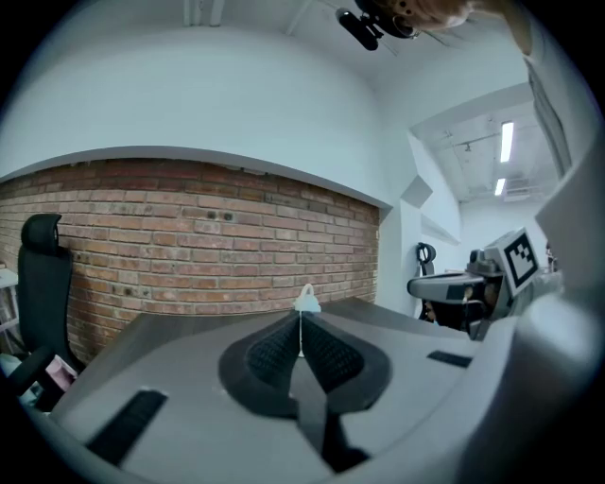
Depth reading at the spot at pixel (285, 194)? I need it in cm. 70
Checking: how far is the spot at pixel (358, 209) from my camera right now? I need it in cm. 94
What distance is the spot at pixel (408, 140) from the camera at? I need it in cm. 77
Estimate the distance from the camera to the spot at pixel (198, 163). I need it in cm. 50
